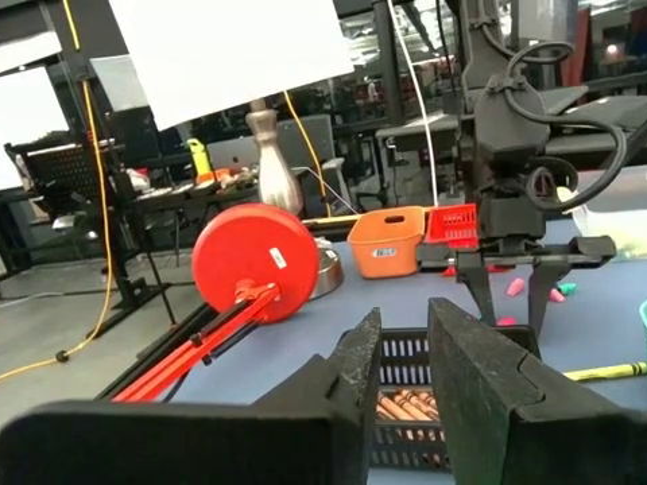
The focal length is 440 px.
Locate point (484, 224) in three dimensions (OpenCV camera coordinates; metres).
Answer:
(0.146, -0.017, 0.386)

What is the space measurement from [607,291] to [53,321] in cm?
332.1

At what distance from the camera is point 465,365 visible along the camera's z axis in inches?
2.81

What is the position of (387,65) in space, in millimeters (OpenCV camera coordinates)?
(175, -482, 1177)

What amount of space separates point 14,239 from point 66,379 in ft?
7.30

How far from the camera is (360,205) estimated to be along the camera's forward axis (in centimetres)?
334.9

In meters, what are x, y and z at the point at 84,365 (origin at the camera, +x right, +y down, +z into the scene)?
(-1.217, 0.631, 2.303)

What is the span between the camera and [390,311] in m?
0.51

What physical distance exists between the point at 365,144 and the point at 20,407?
98.28 inches

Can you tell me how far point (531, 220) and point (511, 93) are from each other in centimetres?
10.9

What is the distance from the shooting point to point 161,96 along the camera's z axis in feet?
1.62

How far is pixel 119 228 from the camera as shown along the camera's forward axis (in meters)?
2.83

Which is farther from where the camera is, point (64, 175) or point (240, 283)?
point (64, 175)

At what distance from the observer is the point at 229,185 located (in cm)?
204.4

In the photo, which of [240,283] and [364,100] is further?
[364,100]

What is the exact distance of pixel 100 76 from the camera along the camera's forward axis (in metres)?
2.15

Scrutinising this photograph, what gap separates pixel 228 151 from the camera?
231.3 centimetres

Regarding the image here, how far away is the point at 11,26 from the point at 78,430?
163.80 inches

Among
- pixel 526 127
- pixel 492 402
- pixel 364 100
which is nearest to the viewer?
pixel 492 402

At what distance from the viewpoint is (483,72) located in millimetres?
460

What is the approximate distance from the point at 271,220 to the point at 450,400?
0.42 meters

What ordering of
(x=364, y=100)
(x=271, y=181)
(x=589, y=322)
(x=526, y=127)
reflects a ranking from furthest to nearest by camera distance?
(x=364, y=100)
(x=271, y=181)
(x=589, y=322)
(x=526, y=127)

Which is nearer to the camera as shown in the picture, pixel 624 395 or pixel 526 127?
pixel 624 395
